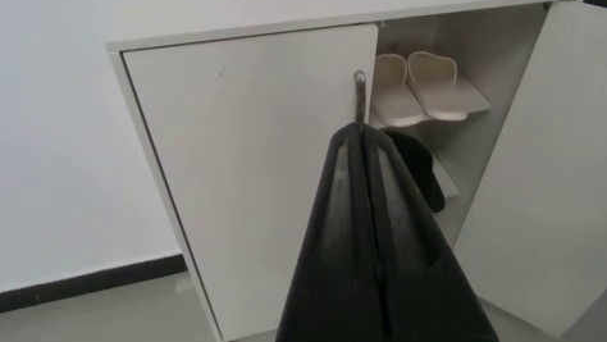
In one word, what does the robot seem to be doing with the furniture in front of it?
Opening
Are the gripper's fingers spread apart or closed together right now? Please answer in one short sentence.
The gripper's fingers are closed together.
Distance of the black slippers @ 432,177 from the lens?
834 millimetres.
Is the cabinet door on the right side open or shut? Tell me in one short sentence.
The right cabinet door is open.
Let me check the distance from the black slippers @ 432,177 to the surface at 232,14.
568 millimetres.
